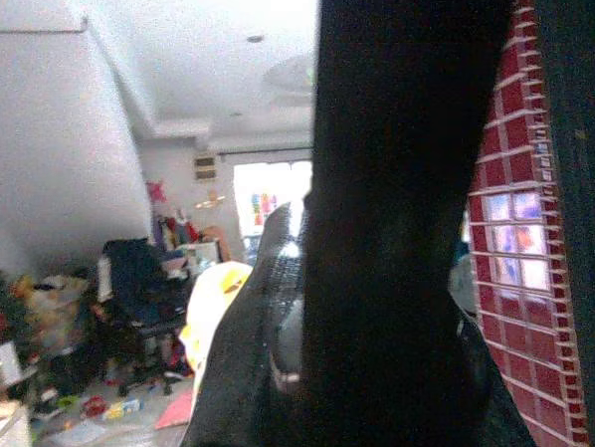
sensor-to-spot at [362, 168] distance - 6.0 cm
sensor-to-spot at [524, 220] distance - 57.8 cm
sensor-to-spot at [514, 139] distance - 57.7 cm
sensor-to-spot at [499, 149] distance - 60.4 cm
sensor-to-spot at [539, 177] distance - 55.2 cm
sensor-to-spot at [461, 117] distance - 5.5 cm
